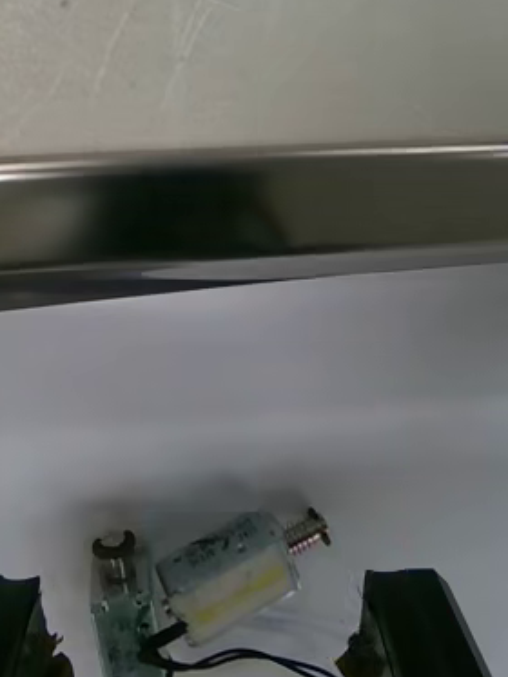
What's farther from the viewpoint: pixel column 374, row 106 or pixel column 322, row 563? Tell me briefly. Farther: pixel column 322, row 563
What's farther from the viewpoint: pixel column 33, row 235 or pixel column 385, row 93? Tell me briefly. Farther: pixel column 385, row 93
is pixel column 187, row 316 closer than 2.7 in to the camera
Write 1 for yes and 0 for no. 0
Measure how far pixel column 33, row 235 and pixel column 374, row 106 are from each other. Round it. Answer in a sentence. It comes to 2 in.
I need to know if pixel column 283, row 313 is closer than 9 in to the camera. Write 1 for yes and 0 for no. 1
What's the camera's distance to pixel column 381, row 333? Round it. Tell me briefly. Roughly 5 in from the viewpoint.
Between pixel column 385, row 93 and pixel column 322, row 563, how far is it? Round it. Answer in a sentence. It's about 3 in.
